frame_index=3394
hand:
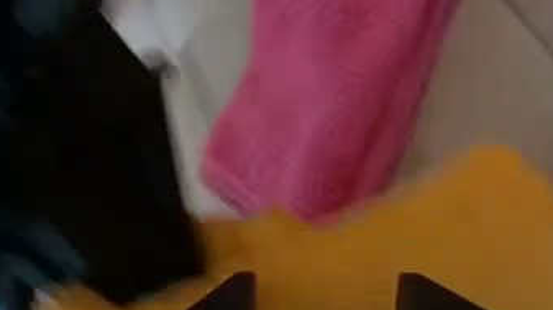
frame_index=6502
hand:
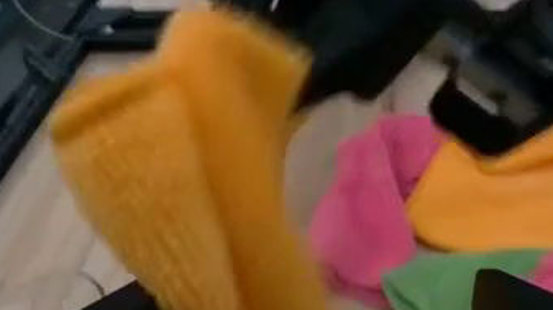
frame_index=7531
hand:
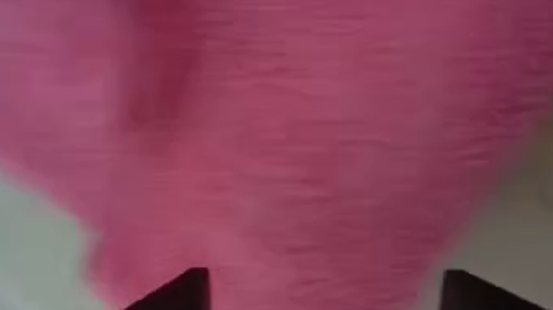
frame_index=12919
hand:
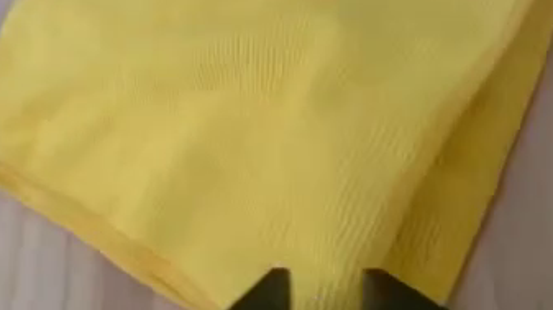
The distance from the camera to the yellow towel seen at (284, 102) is 6in.
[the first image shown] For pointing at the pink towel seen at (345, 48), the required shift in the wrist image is up.
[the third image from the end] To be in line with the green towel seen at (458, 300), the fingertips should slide 4in right.
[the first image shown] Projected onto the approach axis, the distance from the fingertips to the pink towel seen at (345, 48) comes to 4in.
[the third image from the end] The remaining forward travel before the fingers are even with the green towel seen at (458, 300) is 9in.
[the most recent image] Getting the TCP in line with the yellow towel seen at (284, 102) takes 0in left and 1in up.
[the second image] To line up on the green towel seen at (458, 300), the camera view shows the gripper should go down.
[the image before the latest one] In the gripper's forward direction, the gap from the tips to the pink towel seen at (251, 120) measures 2in.
